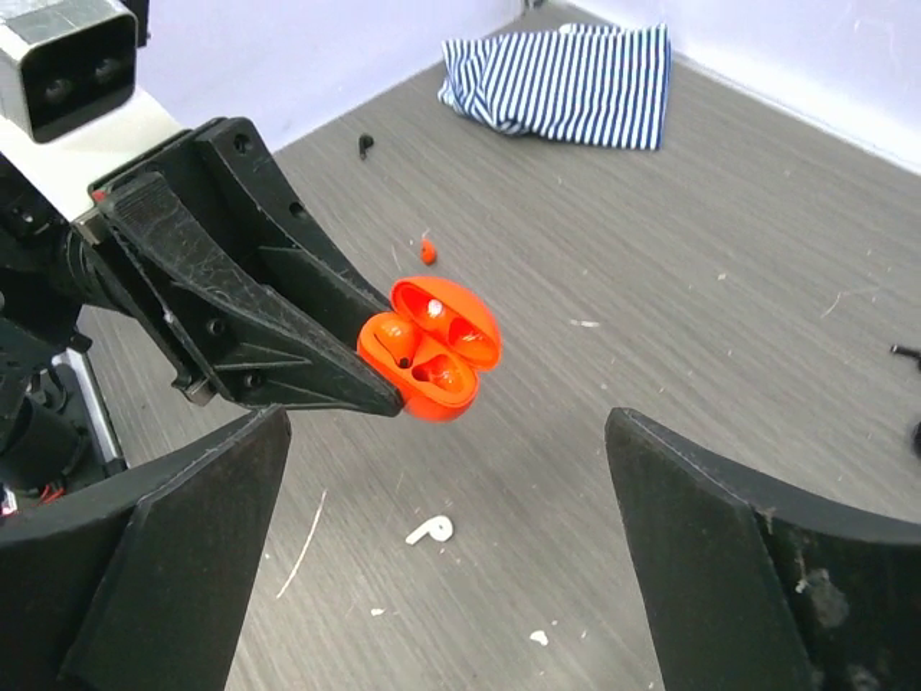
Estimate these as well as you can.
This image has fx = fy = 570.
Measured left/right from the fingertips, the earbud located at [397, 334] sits 2cm to the left.
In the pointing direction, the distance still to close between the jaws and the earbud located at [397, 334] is 5cm.
